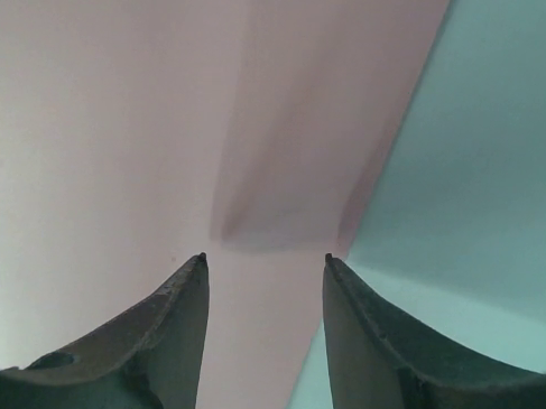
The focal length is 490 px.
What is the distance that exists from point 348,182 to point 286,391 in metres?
0.102

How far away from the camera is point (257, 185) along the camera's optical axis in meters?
0.145

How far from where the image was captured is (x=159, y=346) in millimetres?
81

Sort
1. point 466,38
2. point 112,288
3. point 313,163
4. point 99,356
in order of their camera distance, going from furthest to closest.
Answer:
point 112,288 > point 313,163 > point 466,38 > point 99,356

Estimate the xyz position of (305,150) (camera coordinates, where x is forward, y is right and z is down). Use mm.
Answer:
(137, 9, -15)

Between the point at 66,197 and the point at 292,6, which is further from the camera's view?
the point at 66,197

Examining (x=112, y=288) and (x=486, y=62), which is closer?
(x=486, y=62)

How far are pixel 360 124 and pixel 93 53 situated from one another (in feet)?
0.239

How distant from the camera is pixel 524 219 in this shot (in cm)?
12.7

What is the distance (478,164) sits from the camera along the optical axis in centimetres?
12.6

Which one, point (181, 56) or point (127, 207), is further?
point (127, 207)

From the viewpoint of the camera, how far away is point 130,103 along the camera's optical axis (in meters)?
0.132

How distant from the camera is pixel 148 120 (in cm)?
13.5

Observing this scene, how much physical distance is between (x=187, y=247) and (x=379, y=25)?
0.088 meters

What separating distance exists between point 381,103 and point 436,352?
71 mm

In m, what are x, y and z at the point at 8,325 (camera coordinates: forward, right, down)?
(0.178, -0.099, 0.045)

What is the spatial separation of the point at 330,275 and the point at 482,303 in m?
0.050

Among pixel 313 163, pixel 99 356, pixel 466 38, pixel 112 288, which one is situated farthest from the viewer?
pixel 112 288

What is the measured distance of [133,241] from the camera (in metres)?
0.157

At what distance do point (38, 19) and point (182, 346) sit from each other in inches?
3.53

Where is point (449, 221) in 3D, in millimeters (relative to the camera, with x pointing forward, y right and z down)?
(137, 50, 5)

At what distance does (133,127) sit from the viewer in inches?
5.35

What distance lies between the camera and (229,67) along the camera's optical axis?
0.127 m
